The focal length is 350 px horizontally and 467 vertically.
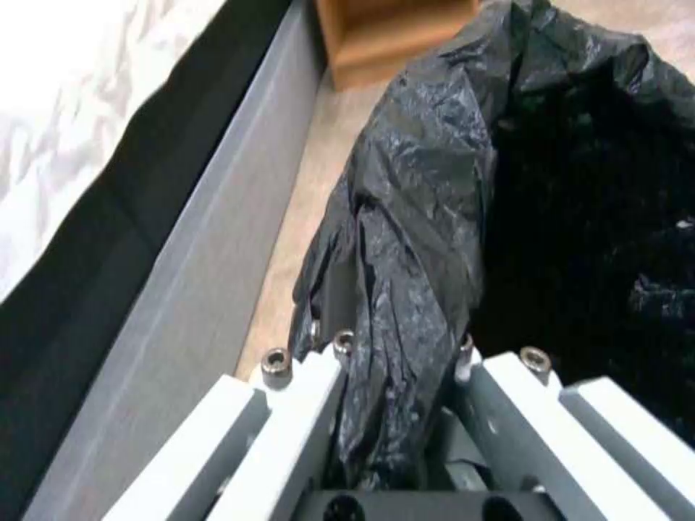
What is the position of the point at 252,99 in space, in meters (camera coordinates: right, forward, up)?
(-0.186, 0.705, 0.240)

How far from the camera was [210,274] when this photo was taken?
20.45 inches

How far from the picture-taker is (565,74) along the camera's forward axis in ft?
0.45

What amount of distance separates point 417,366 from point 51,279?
0.39 meters

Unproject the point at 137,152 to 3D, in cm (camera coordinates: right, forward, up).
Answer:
(-26.2, 44.3, 10.2)

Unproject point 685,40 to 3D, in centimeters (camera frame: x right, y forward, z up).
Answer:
(72.5, 74.7, 35.1)

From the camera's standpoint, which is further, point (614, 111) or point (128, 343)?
point (128, 343)

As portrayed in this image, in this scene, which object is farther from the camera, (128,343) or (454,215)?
(128,343)

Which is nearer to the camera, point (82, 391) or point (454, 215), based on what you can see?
point (454, 215)

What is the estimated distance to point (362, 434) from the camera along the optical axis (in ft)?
0.28

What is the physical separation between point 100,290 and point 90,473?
0.459 ft

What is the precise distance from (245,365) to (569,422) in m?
0.56

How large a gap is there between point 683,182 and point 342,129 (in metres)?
0.81

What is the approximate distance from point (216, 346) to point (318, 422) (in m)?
0.49

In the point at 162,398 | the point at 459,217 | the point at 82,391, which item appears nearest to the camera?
the point at 459,217

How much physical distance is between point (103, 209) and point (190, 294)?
0.427ft

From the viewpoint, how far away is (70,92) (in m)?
0.31

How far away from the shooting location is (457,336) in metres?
0.09

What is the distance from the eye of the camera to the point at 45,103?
286 millimetres

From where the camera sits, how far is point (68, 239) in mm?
354

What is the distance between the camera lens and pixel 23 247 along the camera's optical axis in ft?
0.91

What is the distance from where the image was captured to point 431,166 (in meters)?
0.11

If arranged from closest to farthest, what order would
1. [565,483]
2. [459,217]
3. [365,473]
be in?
[565,483] → [365,473] → [459,217]
